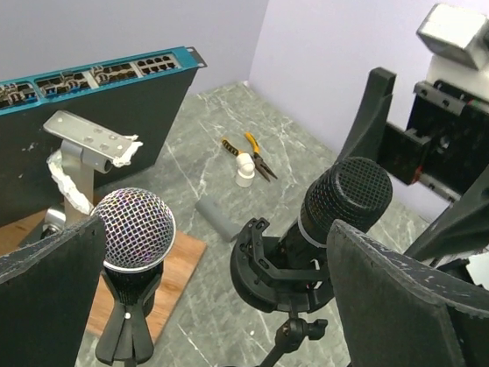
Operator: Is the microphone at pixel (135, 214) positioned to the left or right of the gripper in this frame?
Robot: To reach the microphone at pixel (135, 214), the hand has to go left.
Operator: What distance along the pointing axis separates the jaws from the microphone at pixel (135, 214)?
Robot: Projected onto the approach axis, the distance from the fingertips to the microphone at pixel (135, 214) comes to 4.4 cm.
